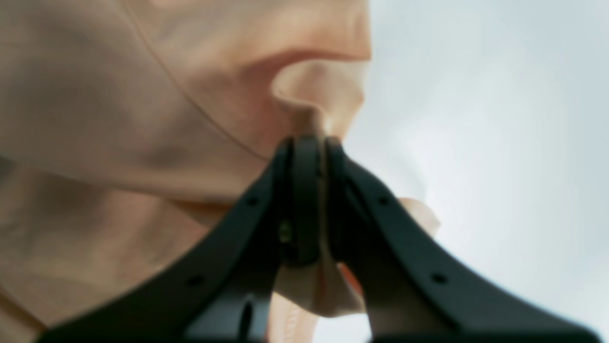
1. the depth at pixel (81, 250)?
The depth is 0.148 m.
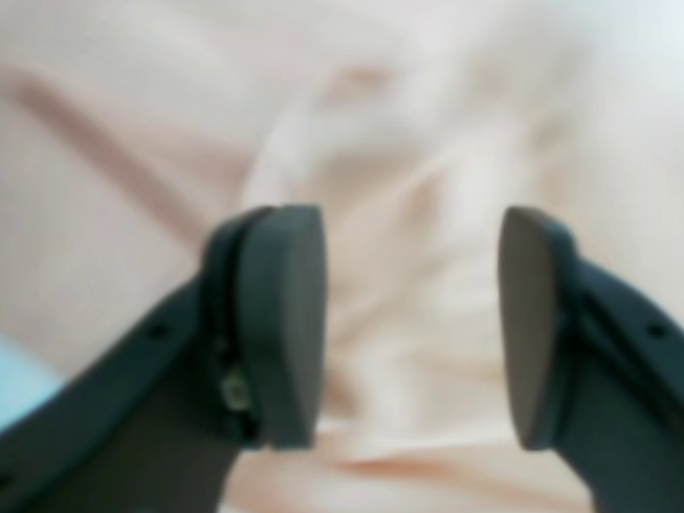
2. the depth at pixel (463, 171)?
The depth is 0.204 m.
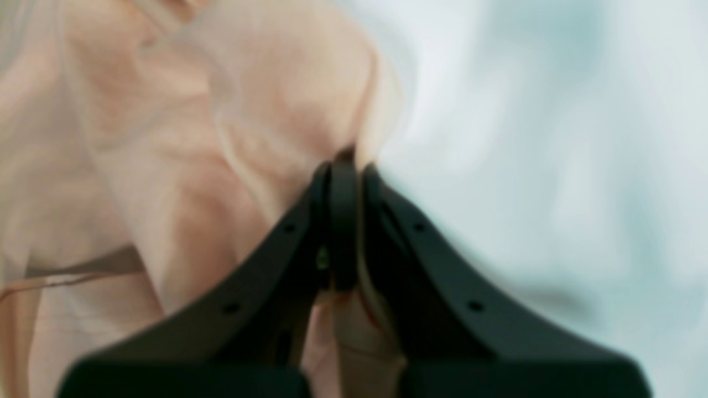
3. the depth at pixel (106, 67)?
The depth is 0.131 m.
